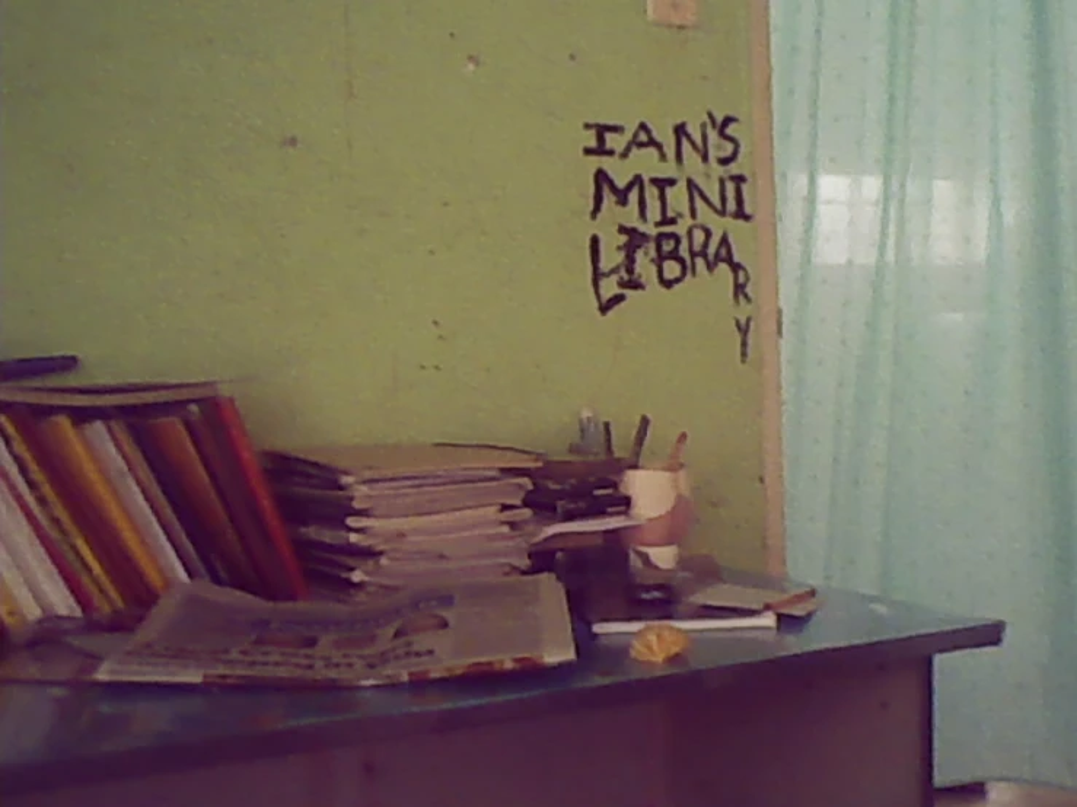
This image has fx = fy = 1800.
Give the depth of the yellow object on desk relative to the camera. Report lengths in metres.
about 1.47 m
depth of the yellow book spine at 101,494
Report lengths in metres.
about 1.56 m
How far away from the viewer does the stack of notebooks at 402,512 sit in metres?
about 1.64 m
